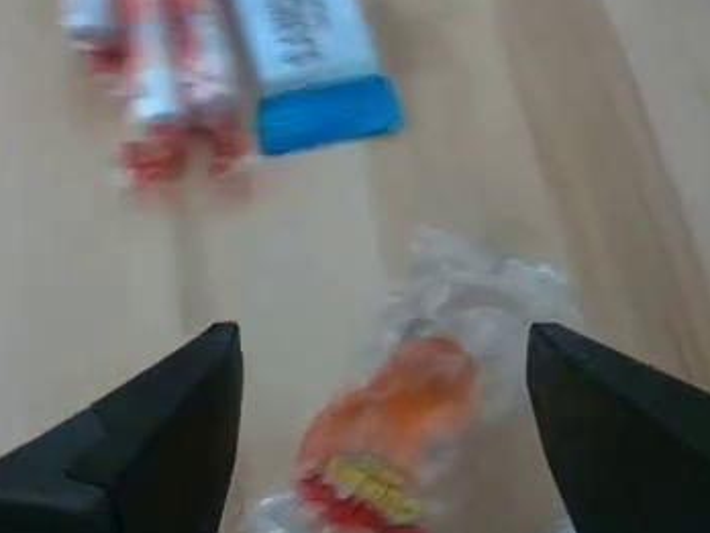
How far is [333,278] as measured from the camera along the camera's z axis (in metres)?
0.15

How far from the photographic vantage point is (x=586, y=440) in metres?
0.09

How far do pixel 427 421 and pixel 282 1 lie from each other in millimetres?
106

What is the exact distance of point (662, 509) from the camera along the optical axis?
74 mm

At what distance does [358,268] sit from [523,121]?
0.06 m

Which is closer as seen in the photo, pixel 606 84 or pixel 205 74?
pixel 205 74

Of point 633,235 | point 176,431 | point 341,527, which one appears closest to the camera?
point 176,431

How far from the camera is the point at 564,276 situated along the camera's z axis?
157 mm

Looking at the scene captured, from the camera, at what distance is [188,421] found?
77mm

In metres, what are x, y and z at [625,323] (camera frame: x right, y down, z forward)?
(0.062, 0.013, 0.155)

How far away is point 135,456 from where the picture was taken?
64 millimetres

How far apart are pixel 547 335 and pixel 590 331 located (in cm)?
5.6

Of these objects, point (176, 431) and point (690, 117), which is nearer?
point (176, 431)

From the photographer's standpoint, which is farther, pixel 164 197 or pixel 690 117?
pixel 690 117

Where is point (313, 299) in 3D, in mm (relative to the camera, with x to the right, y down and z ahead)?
(-9, 7, 146)

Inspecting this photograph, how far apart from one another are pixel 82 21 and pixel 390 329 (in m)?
0.10

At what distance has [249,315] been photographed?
143mm

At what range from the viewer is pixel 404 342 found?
0.15 meters

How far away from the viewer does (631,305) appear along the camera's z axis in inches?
6.17

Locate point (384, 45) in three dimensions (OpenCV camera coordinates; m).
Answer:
(0.008, -0.057, 0.170)

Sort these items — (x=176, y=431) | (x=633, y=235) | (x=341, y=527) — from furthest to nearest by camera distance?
(x=633, y=235), (x=341, y=527), (x=176, y=431)

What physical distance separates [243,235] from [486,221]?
57mm
